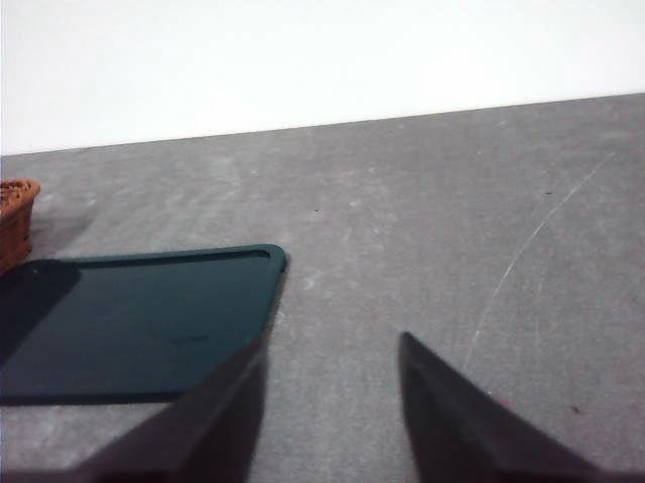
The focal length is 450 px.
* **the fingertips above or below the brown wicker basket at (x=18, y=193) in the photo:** below
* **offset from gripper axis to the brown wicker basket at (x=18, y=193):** left: 29.8 centimeters, down: 4.4 centimeters
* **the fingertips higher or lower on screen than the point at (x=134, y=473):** higher
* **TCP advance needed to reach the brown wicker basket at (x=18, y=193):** 31.9 centimeters
